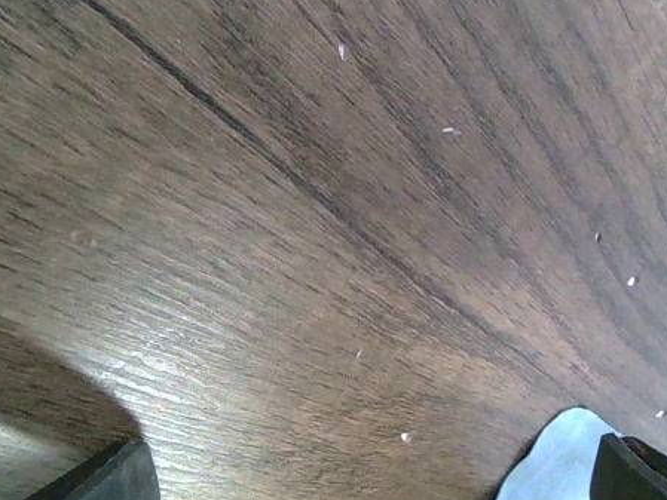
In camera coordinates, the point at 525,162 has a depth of 0.112 metres.
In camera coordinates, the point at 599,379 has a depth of 0.158 metres.
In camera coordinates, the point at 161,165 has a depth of 0.081 metres.
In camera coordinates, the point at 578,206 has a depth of 0.125 metres.
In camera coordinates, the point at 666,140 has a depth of 0.130 metres.
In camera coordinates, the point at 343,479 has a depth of 0.124 metres.
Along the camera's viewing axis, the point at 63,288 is 0.081 metres out.
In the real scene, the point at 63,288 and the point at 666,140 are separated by 0.128 metres, point to point.
